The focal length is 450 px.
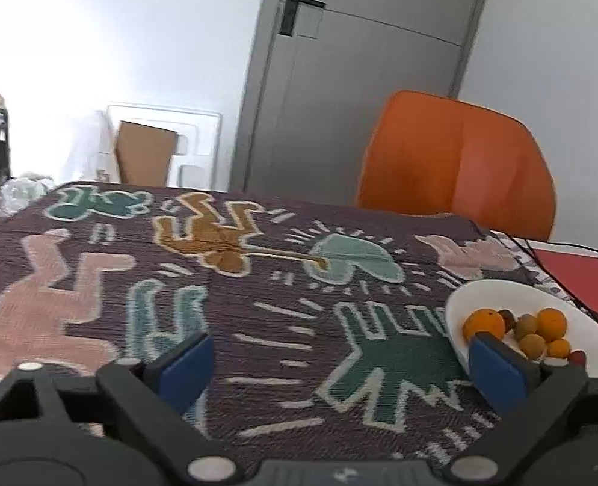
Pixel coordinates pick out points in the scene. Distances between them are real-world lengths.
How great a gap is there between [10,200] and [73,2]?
0.78m

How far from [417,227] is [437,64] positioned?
1367 mm

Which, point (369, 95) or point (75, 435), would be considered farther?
point (369, 95)

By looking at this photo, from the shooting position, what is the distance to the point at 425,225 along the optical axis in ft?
2.07

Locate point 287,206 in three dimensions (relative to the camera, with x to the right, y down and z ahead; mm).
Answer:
(-15, -49, 604)

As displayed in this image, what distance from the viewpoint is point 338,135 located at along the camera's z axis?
70.84 inches

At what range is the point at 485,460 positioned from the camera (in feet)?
0.20

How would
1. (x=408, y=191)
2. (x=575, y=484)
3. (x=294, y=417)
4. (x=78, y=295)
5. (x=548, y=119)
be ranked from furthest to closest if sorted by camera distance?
(x=548, y=119) > (x=408, y=191) > (x=78, y=295) > (x=294, y=417) > (x=575, y=484)

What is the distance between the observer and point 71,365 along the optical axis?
0.29 meters

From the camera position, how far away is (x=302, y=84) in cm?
168.0

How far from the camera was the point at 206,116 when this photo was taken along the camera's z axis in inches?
65.62

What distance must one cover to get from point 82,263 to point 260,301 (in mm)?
181

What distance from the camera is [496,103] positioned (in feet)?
4.94

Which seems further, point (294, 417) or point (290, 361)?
point (290, 361)

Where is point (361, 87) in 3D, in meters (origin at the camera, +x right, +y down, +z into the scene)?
(0.245, -0.626, 1.716)

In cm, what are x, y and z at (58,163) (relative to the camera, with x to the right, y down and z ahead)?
(-91.8, -29.2, 150.6)

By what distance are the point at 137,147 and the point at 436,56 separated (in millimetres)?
1268

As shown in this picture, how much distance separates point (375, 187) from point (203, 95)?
1091 mm

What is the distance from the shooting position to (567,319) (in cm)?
42.2

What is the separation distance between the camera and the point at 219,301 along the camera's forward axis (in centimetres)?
39.3

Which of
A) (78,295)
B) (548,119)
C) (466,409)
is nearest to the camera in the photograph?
(466,409)

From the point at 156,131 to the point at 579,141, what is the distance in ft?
4.86
